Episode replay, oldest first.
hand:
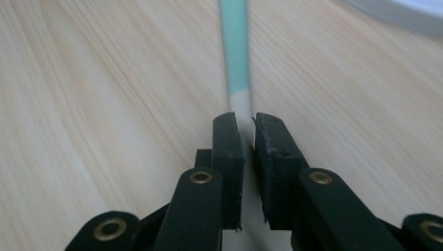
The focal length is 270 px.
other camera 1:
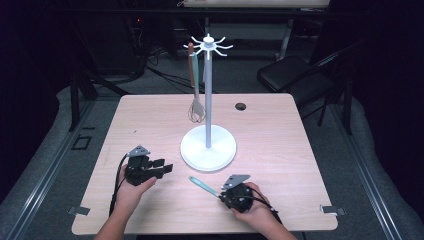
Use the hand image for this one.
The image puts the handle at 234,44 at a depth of thirteen centimetres.
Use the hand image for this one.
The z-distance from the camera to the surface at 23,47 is fourteen centimetres.
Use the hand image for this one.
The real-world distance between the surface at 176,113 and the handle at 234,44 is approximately four centimetres.
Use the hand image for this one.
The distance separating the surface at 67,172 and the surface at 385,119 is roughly fourteen centimetres.
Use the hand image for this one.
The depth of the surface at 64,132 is twelve centimetres.
